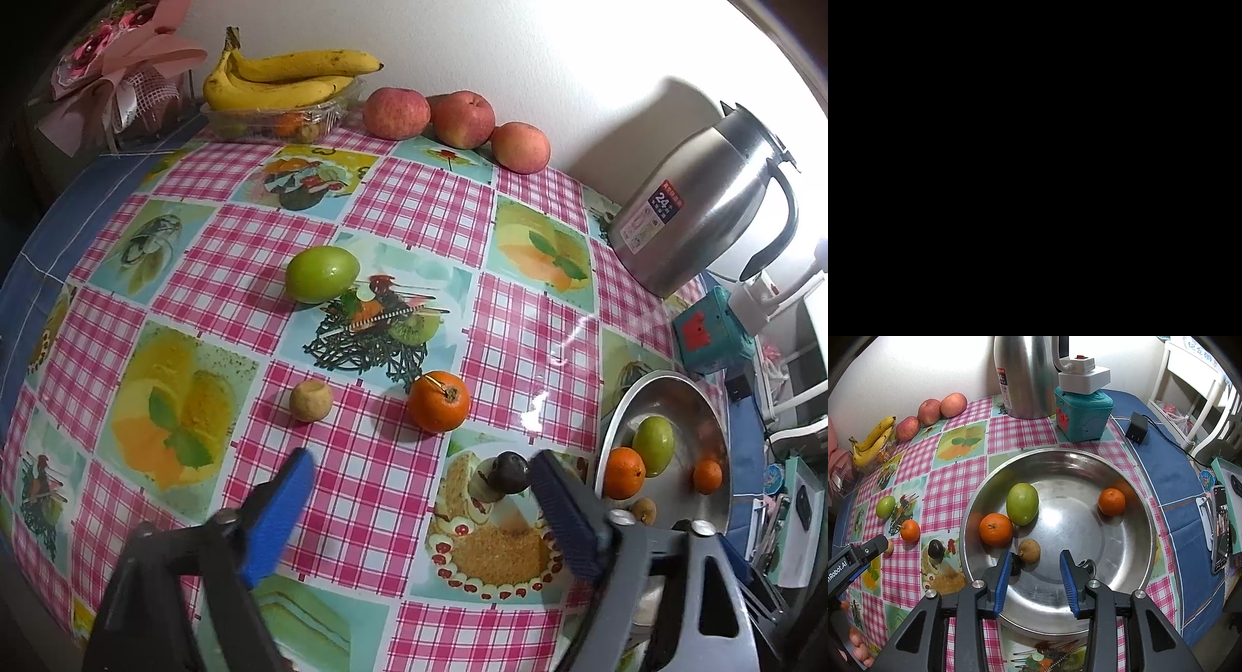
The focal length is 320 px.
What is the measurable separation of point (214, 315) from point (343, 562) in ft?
0.618

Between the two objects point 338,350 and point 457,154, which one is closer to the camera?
point 338,350

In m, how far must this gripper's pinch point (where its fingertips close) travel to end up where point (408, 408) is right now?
0.056

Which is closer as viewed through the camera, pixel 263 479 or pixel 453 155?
pixel 263 479

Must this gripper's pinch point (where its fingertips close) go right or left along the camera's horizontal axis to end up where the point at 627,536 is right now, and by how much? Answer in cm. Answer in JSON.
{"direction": "right", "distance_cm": 5.2}

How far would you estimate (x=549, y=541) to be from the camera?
0.604ft

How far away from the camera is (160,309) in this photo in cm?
18.5

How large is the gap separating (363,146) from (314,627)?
437mm

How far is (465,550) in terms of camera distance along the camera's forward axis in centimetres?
17.4

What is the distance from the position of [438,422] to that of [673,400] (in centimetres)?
24.0

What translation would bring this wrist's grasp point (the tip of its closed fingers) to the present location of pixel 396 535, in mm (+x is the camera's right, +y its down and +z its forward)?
(-14, 68, 40)

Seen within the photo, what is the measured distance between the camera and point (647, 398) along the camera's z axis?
226 millimetres

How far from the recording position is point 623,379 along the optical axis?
0.247 meters

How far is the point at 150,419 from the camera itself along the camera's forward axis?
0.159 m

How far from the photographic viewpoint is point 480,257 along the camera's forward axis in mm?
258

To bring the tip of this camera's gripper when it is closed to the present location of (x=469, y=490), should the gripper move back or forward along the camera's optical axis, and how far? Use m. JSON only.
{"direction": "forward", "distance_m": 0.059}

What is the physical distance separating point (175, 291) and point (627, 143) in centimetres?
54.4

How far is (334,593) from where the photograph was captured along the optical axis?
148 mm

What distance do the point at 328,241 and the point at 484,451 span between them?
19.8 cm

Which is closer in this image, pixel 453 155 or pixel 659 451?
pixel 659 451

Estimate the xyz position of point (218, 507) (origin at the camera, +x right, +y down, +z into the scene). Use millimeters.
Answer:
(-123, 87, 152)

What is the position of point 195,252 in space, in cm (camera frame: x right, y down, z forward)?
(-19.1, -9.5, 20.9)

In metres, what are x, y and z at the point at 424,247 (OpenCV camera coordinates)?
(0.005, -0.096, 0.250)

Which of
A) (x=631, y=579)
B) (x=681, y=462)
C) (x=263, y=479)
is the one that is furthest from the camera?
(x=681, y=462)

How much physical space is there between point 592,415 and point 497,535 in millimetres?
122

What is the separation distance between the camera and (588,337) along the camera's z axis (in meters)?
0.254

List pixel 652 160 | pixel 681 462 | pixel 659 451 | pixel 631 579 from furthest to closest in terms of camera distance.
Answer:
pixel 652 160, pixel 681 462, pixel 659 451, pixel 631 579
